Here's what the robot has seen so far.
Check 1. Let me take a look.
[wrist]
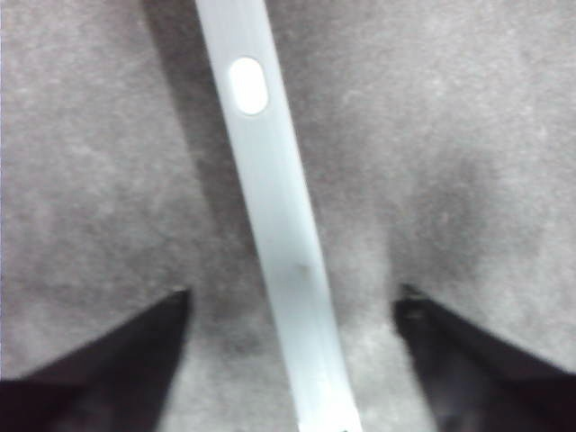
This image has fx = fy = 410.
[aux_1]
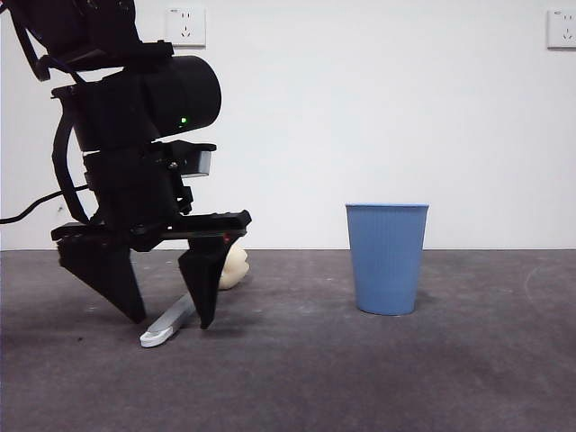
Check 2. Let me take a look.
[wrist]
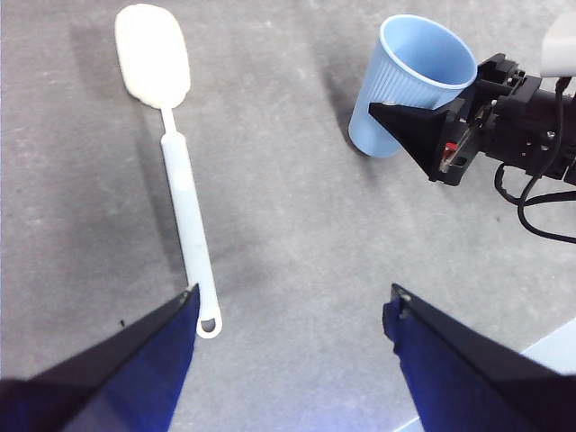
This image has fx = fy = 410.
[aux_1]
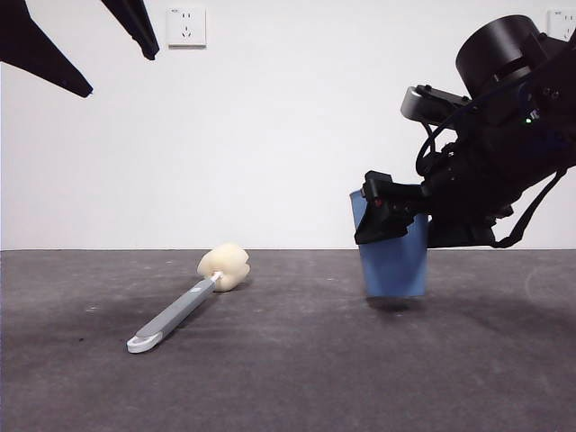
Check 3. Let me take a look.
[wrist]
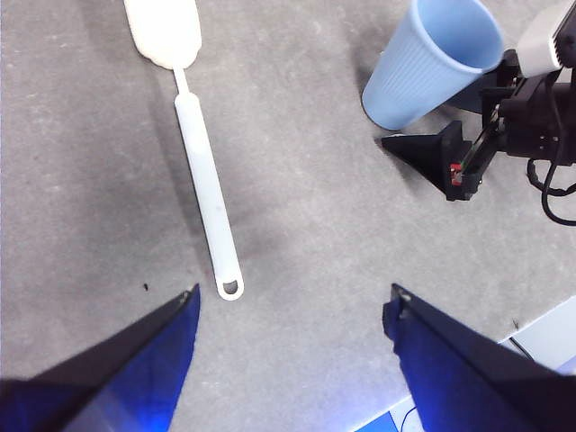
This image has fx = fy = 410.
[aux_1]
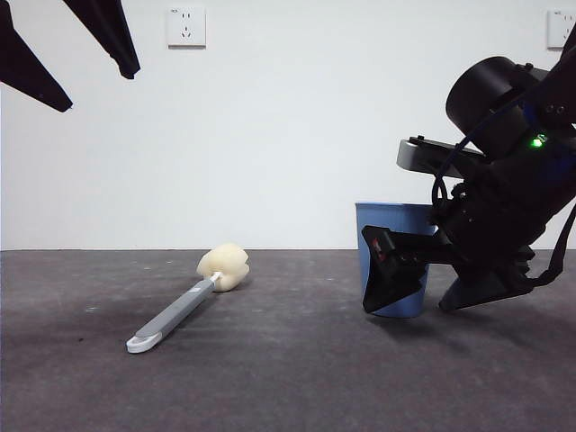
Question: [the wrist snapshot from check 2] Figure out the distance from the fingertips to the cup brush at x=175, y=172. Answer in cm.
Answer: 23.5 centimetres, roughly.

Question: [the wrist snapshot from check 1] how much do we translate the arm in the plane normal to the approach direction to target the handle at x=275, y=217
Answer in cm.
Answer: 0.7 centimetres to the left and 2.8 centimetres up to line up with the handle at x=275, y=217.

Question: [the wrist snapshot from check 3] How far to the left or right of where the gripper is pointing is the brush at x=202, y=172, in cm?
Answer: Roughly 7.3 centimetres to the left.

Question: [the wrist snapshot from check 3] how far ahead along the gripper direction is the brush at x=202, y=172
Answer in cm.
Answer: Approximately 20.2 centimetres.

